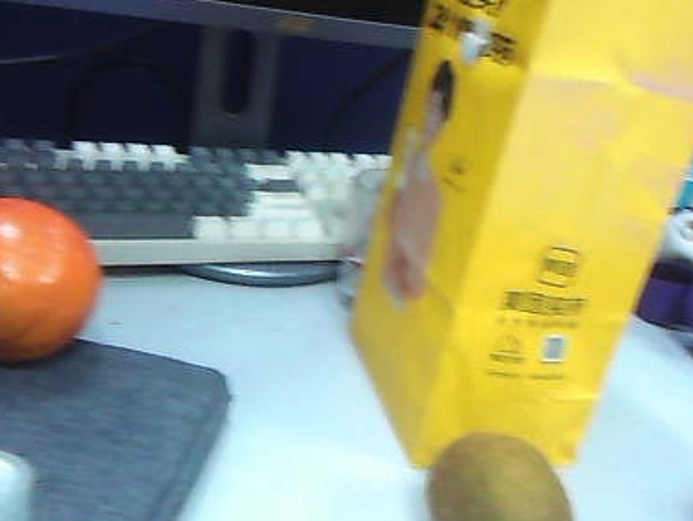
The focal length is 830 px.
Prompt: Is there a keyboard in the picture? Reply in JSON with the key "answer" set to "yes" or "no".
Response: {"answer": "yes"}

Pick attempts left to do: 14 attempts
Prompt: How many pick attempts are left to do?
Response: There are 14 pick attempts left to do.

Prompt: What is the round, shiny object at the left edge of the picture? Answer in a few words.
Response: An orange-coloured fruit

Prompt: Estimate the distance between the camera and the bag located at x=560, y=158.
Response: 366 mm

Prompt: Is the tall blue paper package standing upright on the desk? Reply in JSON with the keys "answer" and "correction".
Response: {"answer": "The tall paper package is standing upright.", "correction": "The package is yellow, not blue."}

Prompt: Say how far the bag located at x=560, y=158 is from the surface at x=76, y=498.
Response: 247 mm

